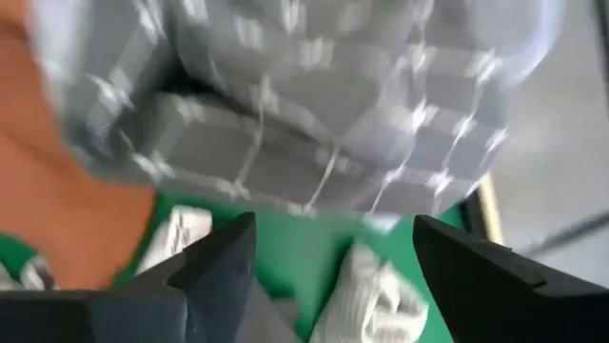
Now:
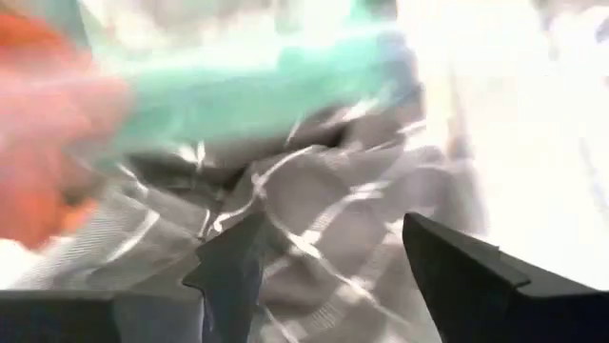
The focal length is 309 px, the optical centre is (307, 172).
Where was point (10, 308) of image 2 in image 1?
on the gripper
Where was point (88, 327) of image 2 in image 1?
on the gripper
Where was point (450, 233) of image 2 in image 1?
on the gripper
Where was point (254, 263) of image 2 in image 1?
on the gripper
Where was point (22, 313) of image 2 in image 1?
on the gripper
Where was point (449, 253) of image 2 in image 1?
on the gripper
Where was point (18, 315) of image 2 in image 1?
on the gripper
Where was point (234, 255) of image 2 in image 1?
on the gripper
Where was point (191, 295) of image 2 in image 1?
on the gripper
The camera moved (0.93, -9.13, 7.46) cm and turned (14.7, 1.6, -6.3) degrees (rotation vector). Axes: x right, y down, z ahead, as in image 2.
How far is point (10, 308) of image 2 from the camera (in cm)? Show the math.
Match in image 1: it moves with the camera, so can't triangulate
Depth by eye ≈ 3.4 cm
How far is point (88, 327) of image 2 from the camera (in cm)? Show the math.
Match in image 1: it moves with the camera, so can't triangulate
Depth by eye ≈ 3.5 cm
